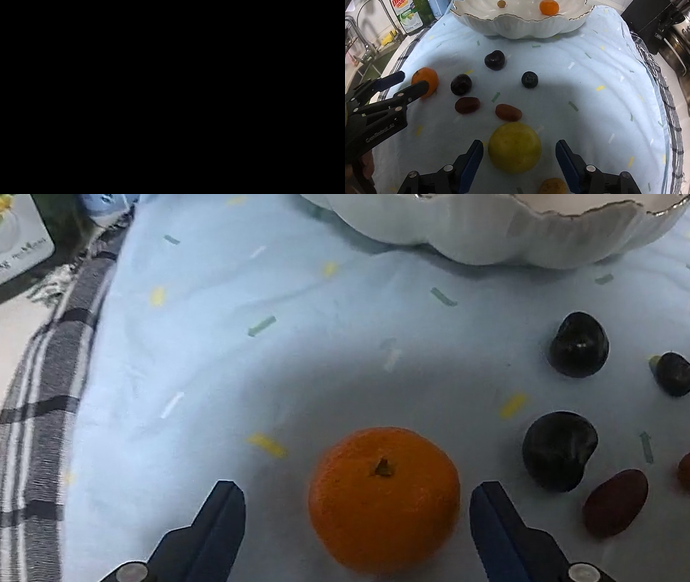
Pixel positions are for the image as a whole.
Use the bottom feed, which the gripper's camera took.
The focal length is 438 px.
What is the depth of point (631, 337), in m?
0.195
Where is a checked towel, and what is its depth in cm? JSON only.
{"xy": [35, 406], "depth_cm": 17.7}
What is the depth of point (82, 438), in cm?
16.4
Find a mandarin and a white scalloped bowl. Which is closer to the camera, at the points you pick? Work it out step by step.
Mandarin: at (384, 499), depth ≈ 11.7 cm
White scalloped bowl: at (505, 227), depth ≈ 16.5 cm
Depths: 11.7 < 16.5
Closer: mandarin
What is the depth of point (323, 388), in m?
0.180
